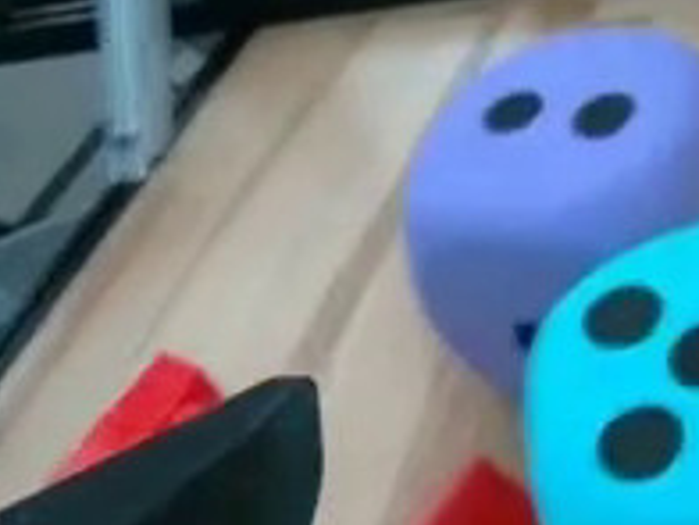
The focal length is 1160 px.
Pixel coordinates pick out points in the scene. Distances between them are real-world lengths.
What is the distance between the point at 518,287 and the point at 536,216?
2.2 centimetres

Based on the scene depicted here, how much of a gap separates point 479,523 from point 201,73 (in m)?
0.352

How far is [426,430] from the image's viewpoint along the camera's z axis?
0.348 m

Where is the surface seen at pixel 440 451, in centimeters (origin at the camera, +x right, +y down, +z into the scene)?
(2.7, 5.5, 34.0)

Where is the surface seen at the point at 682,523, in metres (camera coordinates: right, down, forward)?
(0.058, 0.046, 0.195)

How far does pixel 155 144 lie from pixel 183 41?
0.089m

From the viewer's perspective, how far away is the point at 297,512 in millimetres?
106

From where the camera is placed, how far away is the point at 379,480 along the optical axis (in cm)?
34.3

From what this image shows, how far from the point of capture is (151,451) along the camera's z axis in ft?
0.307

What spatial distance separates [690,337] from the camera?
22.0cm

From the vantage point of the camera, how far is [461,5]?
20.57 inches

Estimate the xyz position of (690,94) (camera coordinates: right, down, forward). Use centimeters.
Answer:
(8.5, -4.2, 28.1)

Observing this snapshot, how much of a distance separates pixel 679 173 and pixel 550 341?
0.064 m

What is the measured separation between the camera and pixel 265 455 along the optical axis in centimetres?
9.8

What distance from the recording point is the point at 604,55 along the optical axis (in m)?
0.302

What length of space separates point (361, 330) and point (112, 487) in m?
0.310

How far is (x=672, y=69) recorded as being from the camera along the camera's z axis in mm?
288

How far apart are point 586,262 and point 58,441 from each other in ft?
0.732
